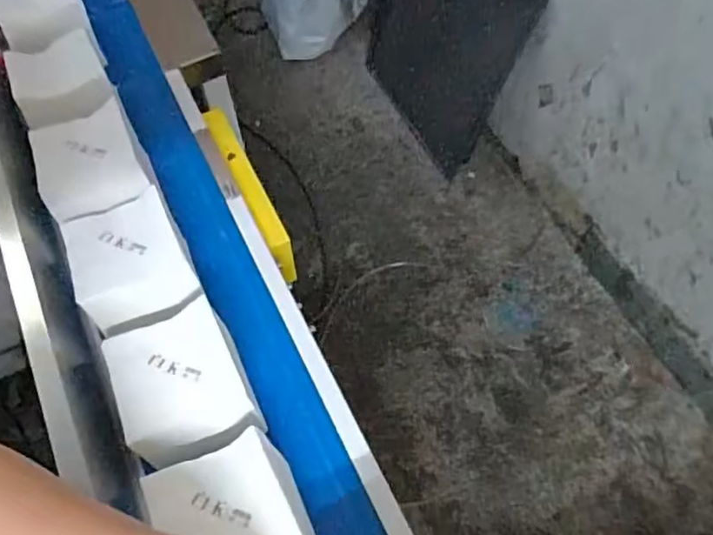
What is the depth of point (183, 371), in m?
0.57
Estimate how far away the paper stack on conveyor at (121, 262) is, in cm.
66.3
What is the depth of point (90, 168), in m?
0.70
